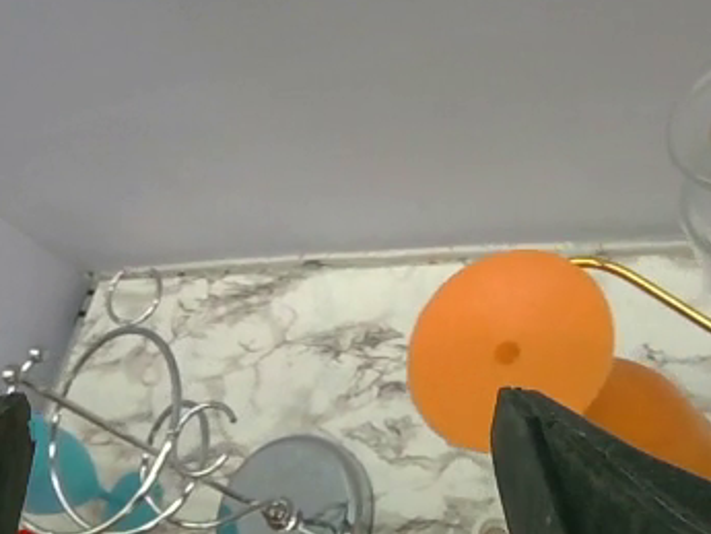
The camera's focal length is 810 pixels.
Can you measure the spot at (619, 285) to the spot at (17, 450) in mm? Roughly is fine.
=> 583 mm
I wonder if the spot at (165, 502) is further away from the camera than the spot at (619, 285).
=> Yes
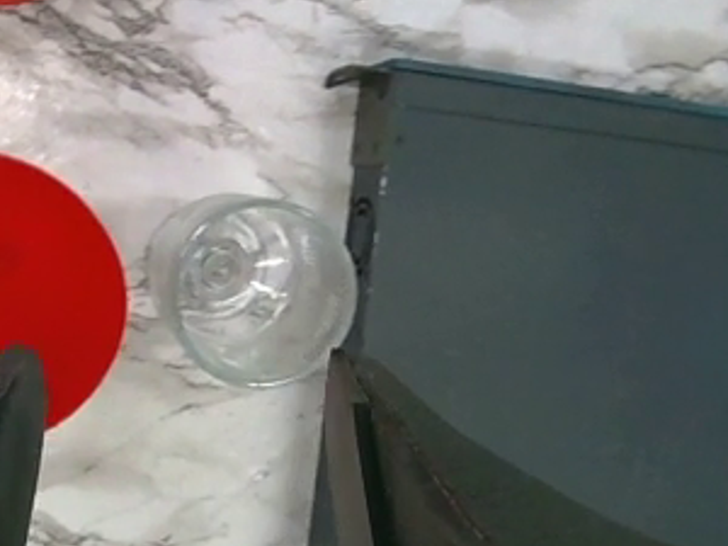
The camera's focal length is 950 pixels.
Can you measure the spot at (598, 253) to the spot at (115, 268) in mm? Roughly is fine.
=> 263 mm
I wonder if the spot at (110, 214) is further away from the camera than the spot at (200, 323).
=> Yes
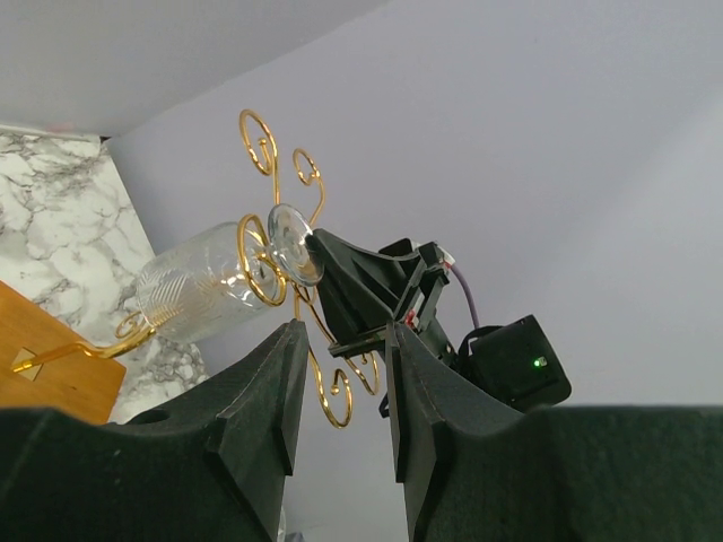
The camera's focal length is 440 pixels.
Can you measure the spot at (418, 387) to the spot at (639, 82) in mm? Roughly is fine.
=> 633 mm
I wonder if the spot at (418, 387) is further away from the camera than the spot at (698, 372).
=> No
